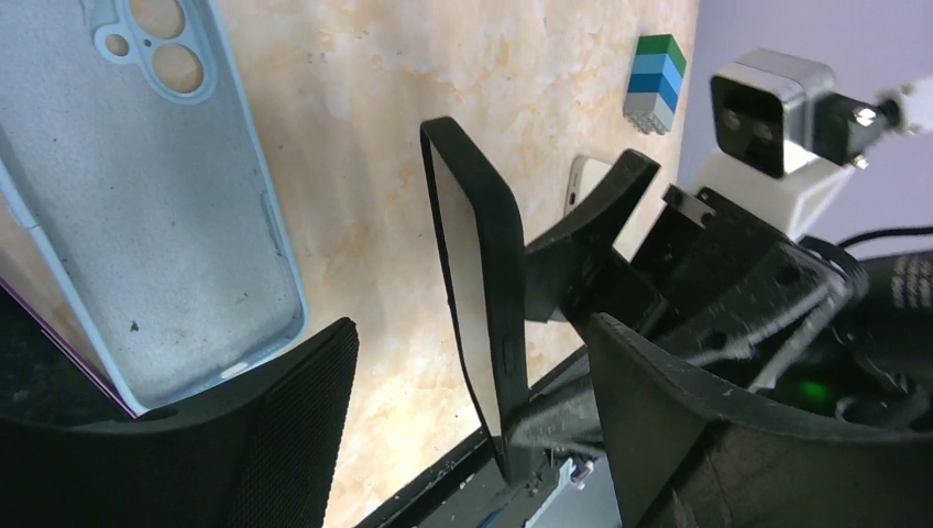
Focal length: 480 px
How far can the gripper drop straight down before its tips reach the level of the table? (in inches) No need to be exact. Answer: 4 in
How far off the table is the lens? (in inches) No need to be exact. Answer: 8 in
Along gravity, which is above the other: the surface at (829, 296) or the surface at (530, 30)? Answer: The surface at (829, 296)
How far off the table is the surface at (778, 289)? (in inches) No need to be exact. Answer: 7 in
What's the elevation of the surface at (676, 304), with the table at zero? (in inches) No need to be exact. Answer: 6 in
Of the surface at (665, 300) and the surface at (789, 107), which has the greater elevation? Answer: The surface at (789, 107)
